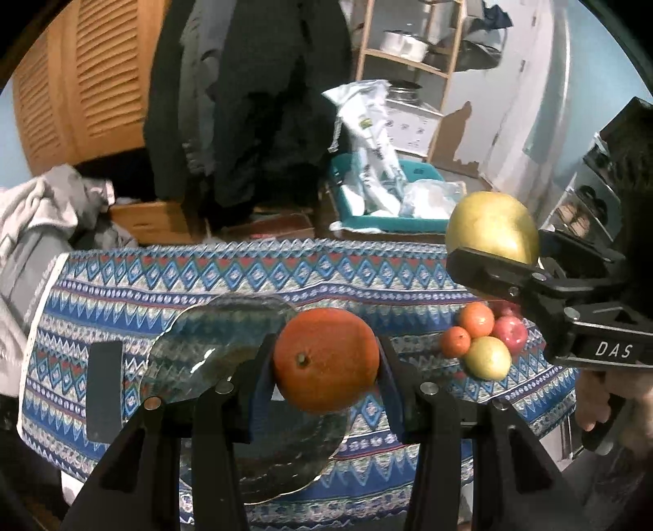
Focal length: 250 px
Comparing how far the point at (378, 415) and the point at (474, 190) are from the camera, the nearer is the point at (378, 415).
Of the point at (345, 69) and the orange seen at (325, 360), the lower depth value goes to the orange seen at (325, 360).
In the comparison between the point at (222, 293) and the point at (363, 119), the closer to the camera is the point at (222, 293).
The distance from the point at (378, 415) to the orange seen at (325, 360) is 8.8 inches.
